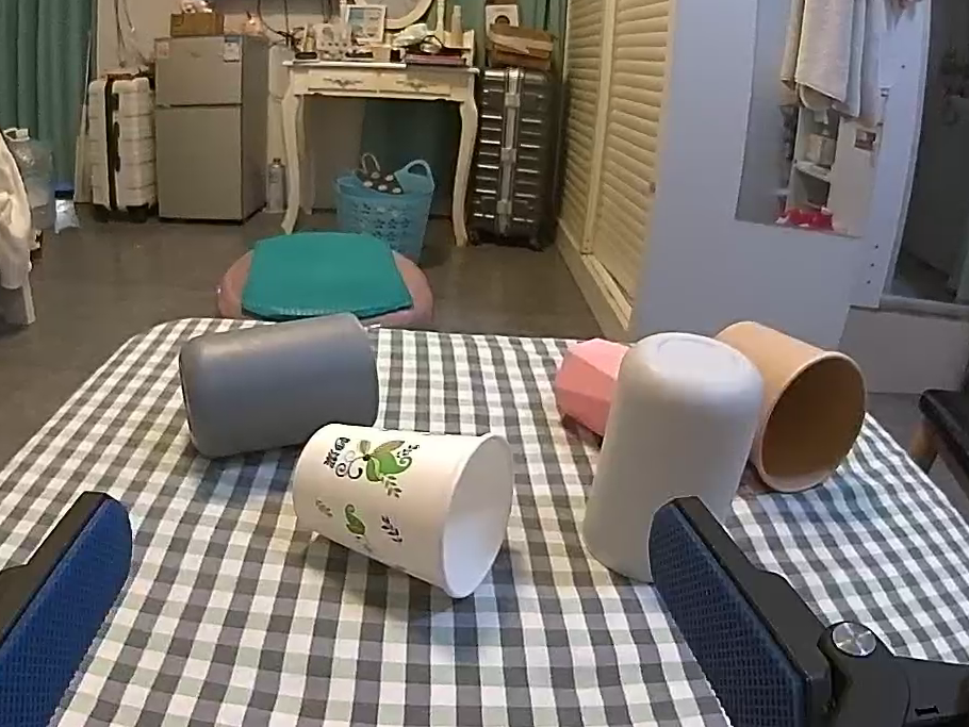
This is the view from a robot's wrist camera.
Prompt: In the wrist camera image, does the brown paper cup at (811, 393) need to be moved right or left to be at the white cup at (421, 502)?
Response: left

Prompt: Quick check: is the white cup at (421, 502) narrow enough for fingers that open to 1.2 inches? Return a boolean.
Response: false

